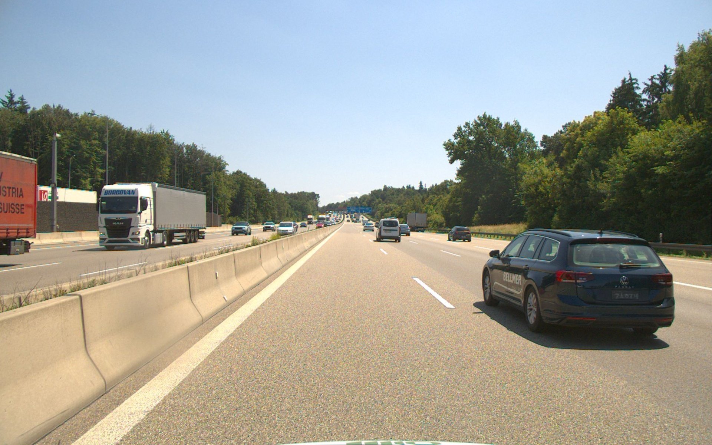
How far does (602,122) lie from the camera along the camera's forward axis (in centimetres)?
6150

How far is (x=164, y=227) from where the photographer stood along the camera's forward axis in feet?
130

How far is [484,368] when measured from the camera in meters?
6.35

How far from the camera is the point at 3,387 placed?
392 cm

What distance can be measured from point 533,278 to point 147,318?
5.31m

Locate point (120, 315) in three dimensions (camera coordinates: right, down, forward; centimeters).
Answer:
(-243, 93, 603)

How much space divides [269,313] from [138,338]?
346 cm

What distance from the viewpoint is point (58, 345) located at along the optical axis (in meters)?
4.69

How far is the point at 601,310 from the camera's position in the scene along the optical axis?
6626 mm

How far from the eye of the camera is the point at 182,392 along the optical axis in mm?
5300

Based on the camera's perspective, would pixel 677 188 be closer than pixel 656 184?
Yes

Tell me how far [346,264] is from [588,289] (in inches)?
559

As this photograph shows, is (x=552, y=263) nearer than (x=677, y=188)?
Yes

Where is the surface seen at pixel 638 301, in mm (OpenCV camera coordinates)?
(2976, 844, 6437)

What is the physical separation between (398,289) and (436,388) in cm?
811

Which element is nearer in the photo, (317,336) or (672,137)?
(317,336)

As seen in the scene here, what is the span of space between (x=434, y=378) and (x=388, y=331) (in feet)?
8.58

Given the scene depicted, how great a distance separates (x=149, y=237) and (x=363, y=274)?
23.9 m

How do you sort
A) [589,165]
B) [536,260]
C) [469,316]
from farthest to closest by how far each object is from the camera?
[589,165], [469,316], [536,260]

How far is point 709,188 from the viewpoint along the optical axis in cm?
4662

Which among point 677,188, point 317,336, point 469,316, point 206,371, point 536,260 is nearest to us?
point 206,371

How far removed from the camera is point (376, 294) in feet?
40.8

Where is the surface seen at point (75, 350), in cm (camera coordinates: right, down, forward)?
(-238, 105, 497)
